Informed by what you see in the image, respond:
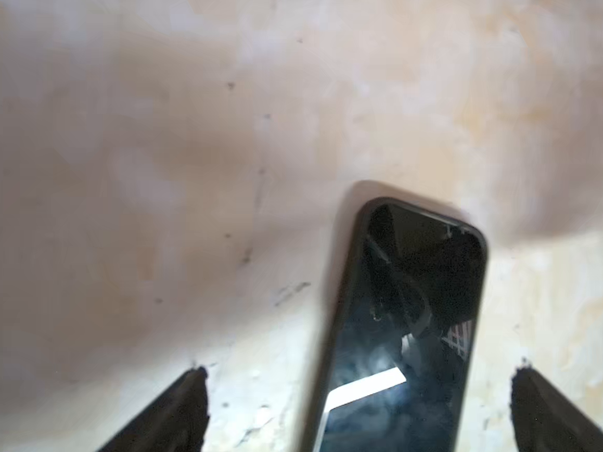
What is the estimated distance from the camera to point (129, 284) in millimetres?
131

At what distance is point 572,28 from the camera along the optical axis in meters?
0.198

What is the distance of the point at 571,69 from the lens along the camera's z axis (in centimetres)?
19.8

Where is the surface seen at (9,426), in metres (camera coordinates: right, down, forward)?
(-0.083, 0.054, 0.125)

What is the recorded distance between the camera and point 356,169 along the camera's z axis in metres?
0.154

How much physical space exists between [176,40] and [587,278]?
0.869 ft

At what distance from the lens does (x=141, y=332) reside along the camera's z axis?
0.133 meters

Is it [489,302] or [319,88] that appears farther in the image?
[489,302]

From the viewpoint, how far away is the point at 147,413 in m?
0.085

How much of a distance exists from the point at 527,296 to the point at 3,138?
24.1cm

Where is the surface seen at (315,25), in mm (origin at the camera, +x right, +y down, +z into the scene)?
(7, -81, 145)

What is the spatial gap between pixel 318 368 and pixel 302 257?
0.045 m

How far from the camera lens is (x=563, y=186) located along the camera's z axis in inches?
7.83

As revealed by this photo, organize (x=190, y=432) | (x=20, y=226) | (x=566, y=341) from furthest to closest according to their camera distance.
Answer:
(x=566, y=341) > (x=20, y=226) > (x=190, y=432)

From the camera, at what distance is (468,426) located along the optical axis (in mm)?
180

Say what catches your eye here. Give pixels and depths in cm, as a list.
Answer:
- phone case [336, 318]: 15.2 cm

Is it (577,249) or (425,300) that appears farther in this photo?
(577,249)

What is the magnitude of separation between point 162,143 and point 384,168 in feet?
0.301
